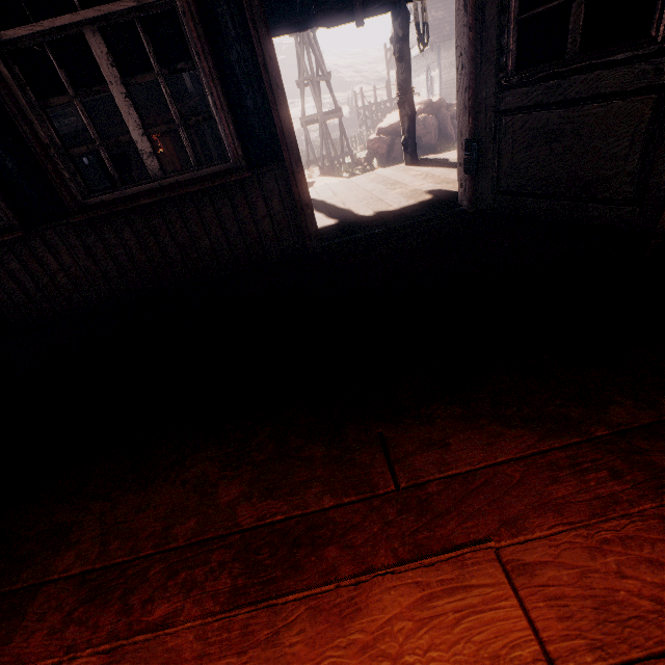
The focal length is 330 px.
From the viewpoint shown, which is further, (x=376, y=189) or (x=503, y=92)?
(x=376, y=189)

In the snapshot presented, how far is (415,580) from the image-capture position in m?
0.86

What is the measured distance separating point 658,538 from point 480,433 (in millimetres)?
488

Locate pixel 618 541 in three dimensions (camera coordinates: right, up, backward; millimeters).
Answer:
(734, -537, -853)

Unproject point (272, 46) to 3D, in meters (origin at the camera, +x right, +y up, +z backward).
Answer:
(-0.45, 2.14, -2.49)

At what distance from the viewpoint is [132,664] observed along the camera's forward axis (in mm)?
851

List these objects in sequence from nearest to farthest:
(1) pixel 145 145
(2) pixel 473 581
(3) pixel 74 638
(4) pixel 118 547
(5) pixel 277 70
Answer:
1. (2) pixel 473 581
2. (3) pixel 74 638
3. (4) pixel 118 547
4. (5) pixel 277 70
5. (1) pixel 145 145

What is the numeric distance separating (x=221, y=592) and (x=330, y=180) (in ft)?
47.5

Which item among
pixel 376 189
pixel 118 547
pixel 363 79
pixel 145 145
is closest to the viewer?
pixel 118 547

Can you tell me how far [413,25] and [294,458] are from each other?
36.6 metres

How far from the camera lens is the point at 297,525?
1.07 m

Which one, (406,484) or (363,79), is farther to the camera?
(363,79)

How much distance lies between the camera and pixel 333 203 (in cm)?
504

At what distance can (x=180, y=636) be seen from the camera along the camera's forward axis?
0.88m

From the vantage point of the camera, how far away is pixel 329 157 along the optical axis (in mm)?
15297

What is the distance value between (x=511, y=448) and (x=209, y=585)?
1043 millimetres

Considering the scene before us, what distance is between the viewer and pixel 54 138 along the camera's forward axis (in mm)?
2654

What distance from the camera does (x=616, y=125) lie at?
80.4 inches

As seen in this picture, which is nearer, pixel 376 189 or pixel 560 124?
pixel 560 124

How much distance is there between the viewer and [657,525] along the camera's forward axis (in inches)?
34.0

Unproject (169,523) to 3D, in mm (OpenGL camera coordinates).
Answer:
(-574, -673, -1174)

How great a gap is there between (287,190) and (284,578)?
9.50ft

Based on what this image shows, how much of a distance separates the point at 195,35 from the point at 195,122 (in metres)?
0.55
